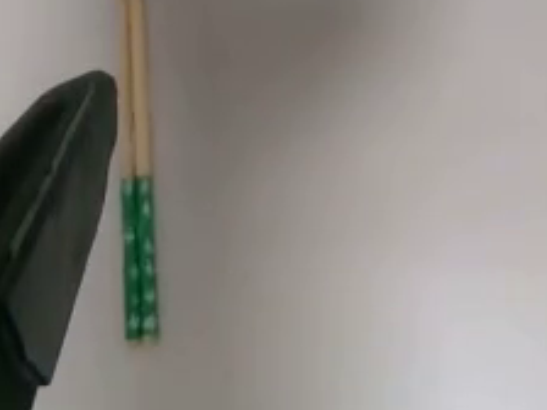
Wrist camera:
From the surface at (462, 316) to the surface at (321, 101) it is 4.6 in.
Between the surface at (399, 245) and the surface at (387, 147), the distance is 1.8 in.
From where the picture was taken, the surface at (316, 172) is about 14.7 in away.
